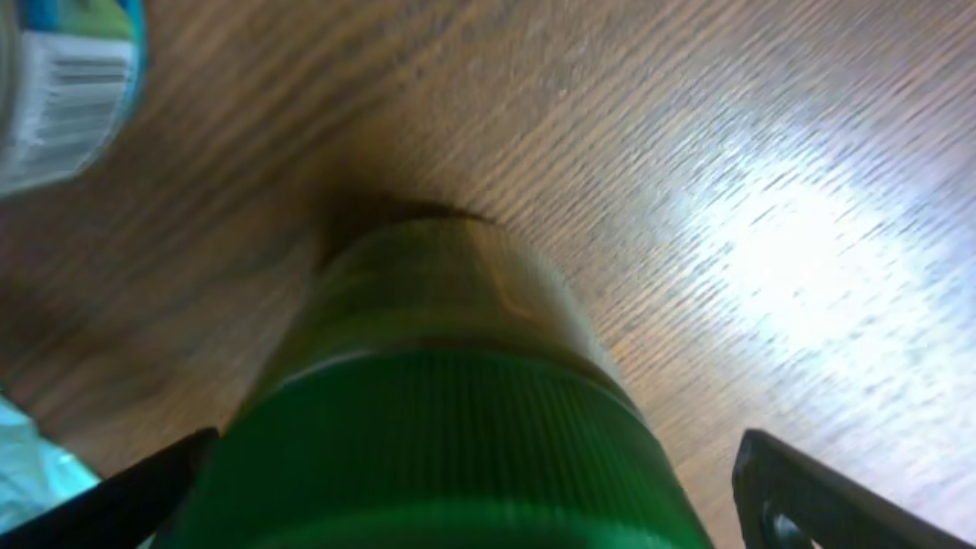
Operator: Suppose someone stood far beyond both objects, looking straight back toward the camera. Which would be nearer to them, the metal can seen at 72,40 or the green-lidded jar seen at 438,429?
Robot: the metal can
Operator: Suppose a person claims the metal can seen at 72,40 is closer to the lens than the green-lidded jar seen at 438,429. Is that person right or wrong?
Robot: wrong
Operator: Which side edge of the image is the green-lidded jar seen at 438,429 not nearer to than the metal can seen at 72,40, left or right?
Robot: left
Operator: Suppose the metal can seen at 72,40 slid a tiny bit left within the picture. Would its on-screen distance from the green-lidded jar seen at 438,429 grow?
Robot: yes
